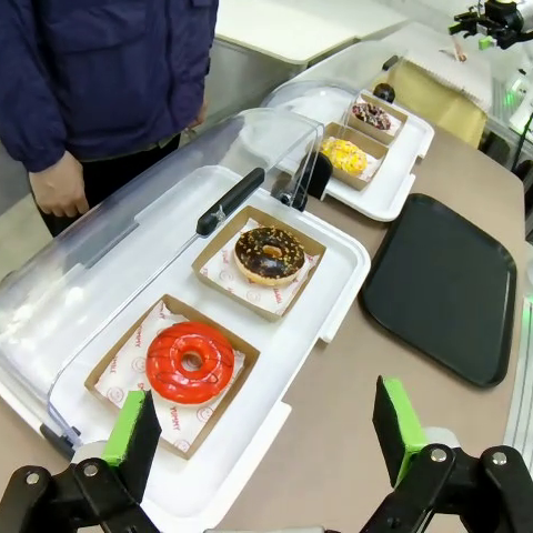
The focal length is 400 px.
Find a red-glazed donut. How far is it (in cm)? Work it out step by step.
Position in the image: (188, 383)
Endpoints: (147, 363), (233, 363)
Size in pixels = 233 - 147 = 86 px
Physical size ~ 9.1 cm
Distance = focal length * physical size / size in pixels = 400 * 9.1 / 86 = 42.3 cm
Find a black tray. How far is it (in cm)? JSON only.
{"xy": [440, 285], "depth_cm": 58.5}
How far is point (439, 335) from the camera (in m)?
0.526
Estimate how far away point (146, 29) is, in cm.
51.5
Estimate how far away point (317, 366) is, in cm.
47.2
